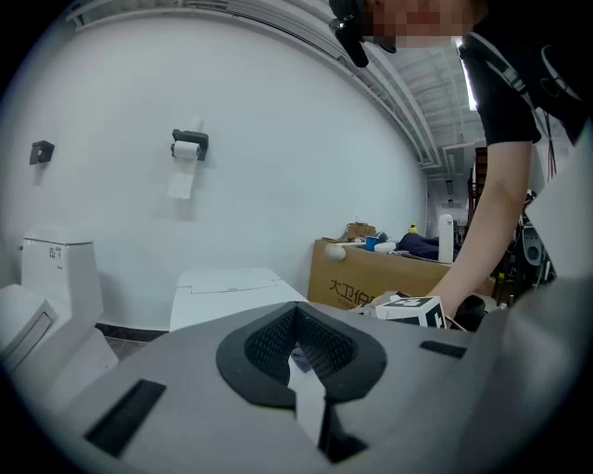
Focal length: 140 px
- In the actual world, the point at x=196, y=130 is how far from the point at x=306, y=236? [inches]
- ~33.0 in.
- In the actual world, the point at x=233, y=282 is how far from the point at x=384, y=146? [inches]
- ~79.6 in.
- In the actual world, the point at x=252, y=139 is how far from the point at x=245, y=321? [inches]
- ~33.3 in.
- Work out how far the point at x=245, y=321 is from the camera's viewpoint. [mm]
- ~75 mm.
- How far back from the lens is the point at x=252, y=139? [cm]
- ~65.6 cm.
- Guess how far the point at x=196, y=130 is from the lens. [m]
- ~0.466 m.
